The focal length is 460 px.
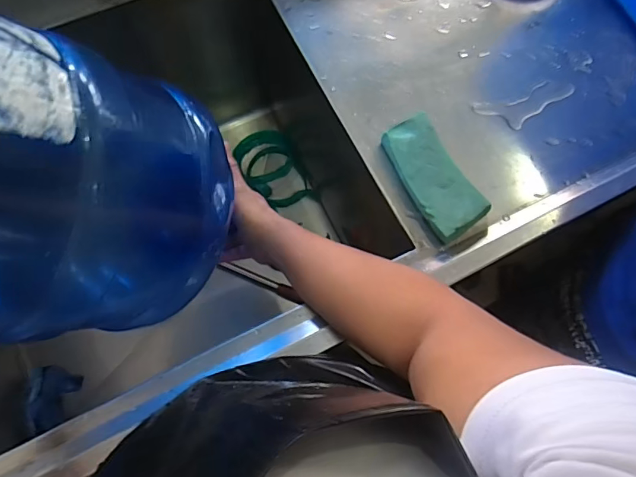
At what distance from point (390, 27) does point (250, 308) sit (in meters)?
0.548

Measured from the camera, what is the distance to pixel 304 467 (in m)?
0.188

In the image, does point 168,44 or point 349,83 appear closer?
point 349,83

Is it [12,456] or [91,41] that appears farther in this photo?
[91,41]

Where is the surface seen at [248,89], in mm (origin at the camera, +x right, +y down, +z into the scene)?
(-149, -325, 975)

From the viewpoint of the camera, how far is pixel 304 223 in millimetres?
884

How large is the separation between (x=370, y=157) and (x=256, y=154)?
44.7 cm

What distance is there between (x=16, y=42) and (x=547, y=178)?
20.68 inches

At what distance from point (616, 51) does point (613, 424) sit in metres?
0.570

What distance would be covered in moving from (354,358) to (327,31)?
0.405 m

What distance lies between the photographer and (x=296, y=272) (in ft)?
1.514

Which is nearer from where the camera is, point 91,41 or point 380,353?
point 380,353

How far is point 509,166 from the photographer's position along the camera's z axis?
1.773ft

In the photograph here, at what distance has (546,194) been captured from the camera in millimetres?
521

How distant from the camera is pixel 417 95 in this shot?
0.563m

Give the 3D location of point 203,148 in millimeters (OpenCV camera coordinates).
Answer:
(-102, -82, 408)

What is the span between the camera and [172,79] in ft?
3.105

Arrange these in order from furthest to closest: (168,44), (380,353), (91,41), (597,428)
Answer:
(168,44) > (91,41) > (380,353) > (597,428)

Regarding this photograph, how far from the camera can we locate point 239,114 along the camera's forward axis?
101.3cm

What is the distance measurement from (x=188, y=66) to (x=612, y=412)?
95.9 centimetres

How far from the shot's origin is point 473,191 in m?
0.503

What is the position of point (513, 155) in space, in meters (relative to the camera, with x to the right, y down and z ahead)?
(0.236, -0.102, 0.543)

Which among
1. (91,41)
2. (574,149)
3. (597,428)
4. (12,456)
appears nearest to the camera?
(597,428)
